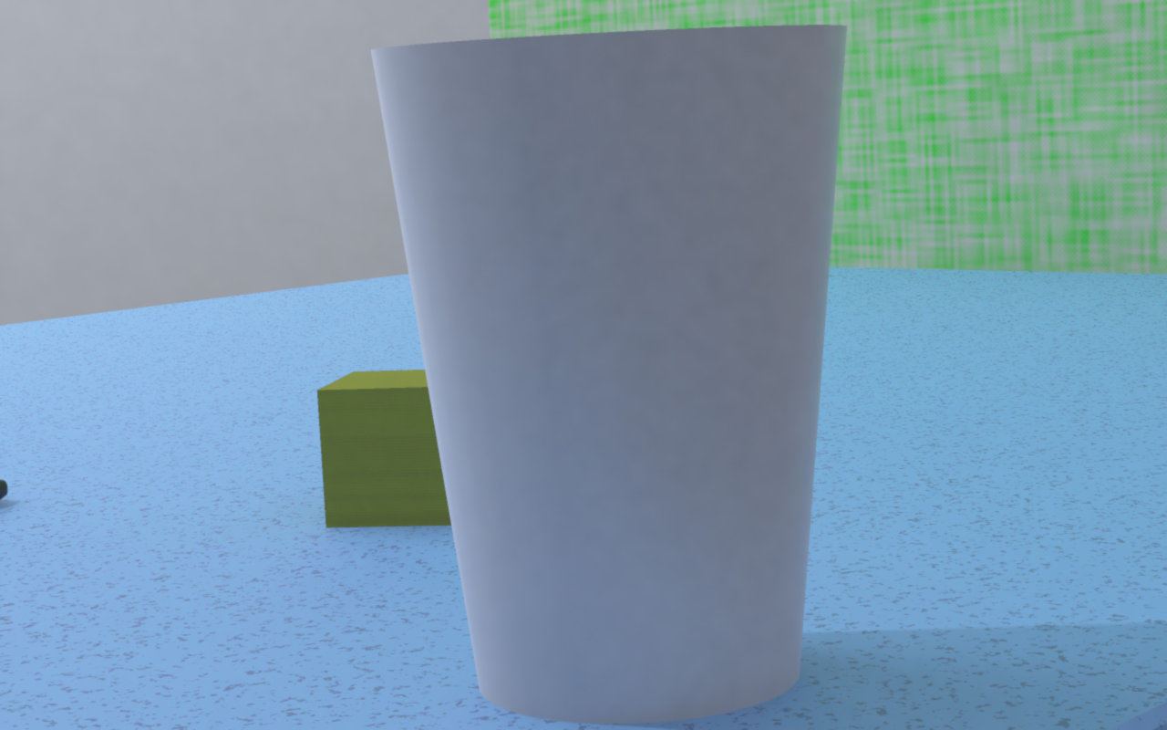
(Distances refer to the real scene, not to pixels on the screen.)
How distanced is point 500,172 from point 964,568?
0.501ft

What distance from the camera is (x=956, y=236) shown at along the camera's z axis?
1070mm

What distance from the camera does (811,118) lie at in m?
0.321

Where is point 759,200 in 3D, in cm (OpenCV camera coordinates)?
(2.6, -2.4, 31.5)

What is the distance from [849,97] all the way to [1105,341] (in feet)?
1.221

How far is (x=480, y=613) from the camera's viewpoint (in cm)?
33.7

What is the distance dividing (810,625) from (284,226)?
2683 millimetres

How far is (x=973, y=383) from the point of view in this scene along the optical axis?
2.201ft

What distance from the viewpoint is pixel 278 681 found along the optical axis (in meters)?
0.361

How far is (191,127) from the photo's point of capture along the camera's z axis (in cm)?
299.2

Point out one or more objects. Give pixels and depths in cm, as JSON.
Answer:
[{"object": "cup", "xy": [624, 349], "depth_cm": 31.3}]

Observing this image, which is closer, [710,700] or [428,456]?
[710,700]

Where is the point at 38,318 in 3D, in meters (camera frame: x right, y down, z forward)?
(-0.762, -0.064, 3.016)

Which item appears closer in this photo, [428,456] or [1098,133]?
[428,456]

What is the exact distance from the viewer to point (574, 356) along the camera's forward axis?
314 mm

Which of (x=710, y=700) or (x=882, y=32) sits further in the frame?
(x=882, y=32)

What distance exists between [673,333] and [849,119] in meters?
0.811

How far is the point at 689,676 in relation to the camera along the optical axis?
326 millimetres
